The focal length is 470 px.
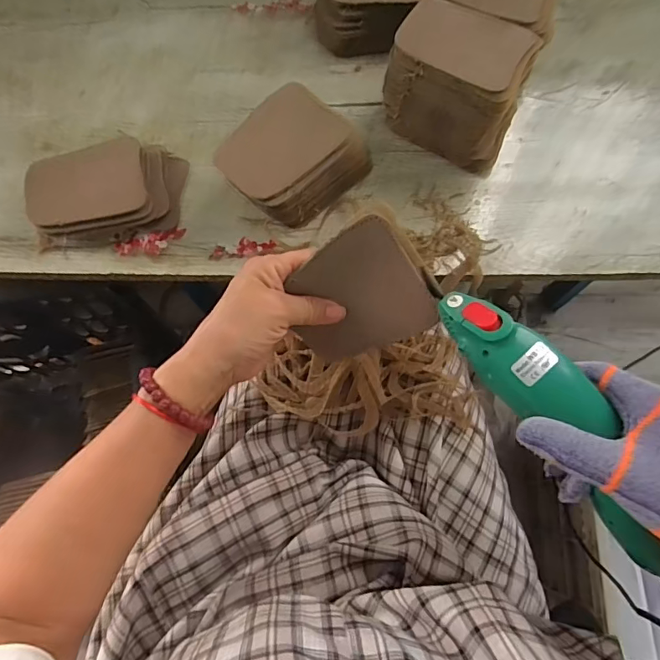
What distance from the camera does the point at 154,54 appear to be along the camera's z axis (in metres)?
0.58

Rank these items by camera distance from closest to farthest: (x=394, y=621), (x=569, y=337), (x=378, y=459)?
(x=394, y=621) < (x=378, y=459) < (x=569, y=337)

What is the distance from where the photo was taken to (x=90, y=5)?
0.61 metres

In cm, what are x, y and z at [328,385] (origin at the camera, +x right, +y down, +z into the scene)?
(-0.1, 4.8, 40.7)

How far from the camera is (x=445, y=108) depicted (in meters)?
0.46

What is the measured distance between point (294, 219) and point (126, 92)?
0.945 ft

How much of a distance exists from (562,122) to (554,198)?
0.10 m

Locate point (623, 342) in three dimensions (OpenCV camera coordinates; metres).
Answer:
(0.619, 0.025, 0.991)

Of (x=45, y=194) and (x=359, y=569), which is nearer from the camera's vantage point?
(x=359, y=569)

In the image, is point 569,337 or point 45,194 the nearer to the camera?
point 45,194

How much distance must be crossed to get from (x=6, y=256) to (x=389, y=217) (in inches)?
15.89

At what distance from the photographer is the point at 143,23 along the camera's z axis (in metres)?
0.60

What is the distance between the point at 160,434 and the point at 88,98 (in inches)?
18.02

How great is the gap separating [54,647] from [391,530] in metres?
0.23

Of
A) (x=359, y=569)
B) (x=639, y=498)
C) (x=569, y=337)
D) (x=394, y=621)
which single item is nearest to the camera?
(x=639, y=498)

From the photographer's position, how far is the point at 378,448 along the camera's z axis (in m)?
0.46

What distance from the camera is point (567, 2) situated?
0.60m

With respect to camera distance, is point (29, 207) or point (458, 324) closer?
point (458, 324)

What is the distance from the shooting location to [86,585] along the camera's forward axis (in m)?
0.29

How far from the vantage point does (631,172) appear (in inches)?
19.86

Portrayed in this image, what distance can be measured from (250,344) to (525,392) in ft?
0.57

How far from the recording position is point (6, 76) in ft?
1.87

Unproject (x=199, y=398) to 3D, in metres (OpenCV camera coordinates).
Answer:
(-0.088, 0.046, 0.321)
